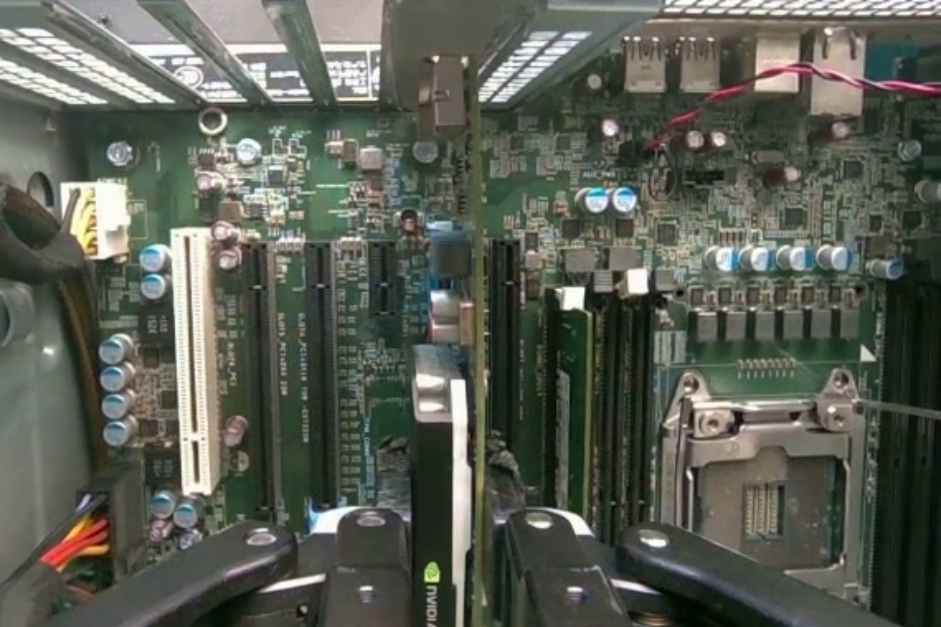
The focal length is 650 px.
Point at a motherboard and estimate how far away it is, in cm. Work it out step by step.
Location: (685, 278)
Edge pixels: (100, 290), (884, 337)
Span in the image = sqrt((884 - 100)^2 + (337 - 290)^2) = 785 px
True span ≈ 27.4 cm
Distance from the camera = focal length * true span / span in the image = 650 * 27.4 / 785 = 22.7 cm
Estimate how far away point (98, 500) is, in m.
0.196
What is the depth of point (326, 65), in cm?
16.0
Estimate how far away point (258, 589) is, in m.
0.090
